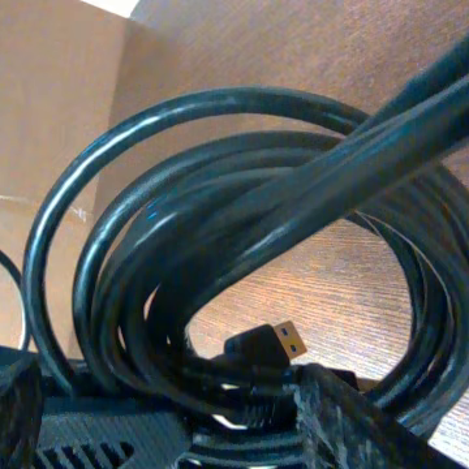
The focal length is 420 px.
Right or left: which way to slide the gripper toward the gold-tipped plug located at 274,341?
right
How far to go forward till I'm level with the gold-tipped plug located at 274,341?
around 35 mm
